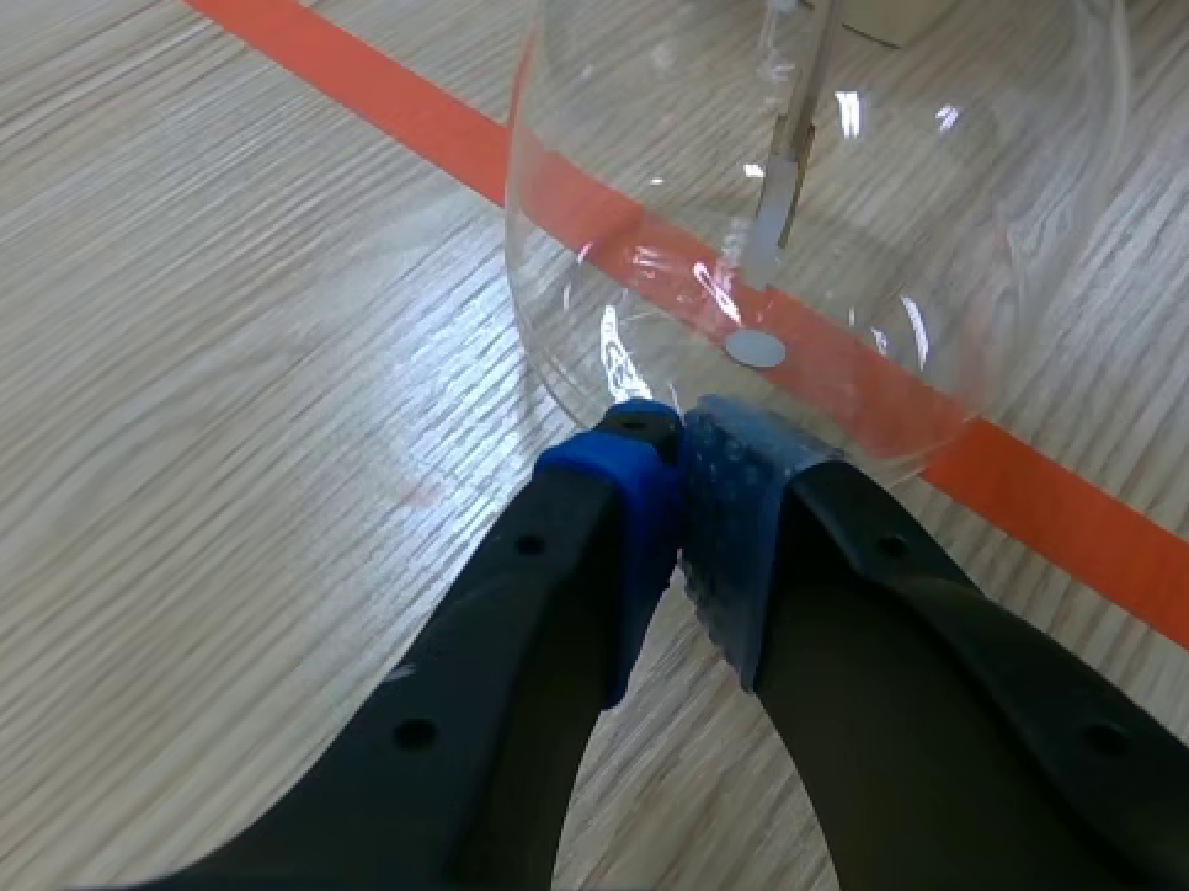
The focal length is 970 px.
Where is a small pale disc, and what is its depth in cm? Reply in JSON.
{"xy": [754, 348], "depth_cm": 21.7}
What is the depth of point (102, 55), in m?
0.24
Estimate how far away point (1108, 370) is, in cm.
19.5
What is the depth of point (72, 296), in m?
0.20
